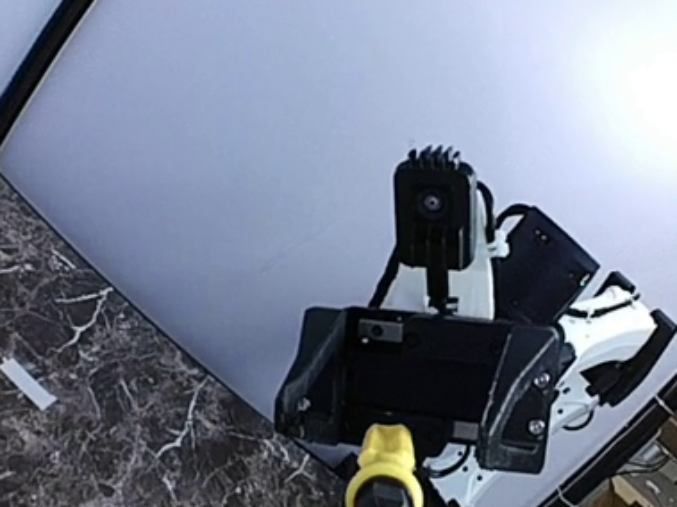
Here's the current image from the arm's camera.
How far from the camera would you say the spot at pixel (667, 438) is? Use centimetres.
Approximately 77.4 centimetres
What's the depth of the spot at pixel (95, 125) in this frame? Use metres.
Approximately 0.826 metres
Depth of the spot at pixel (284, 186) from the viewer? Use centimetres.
Approximately 80.2 centimetres
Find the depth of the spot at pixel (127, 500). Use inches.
Approximately 20.4 inches
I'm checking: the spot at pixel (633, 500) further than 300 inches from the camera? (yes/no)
No
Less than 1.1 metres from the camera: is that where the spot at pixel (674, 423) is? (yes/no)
Yes
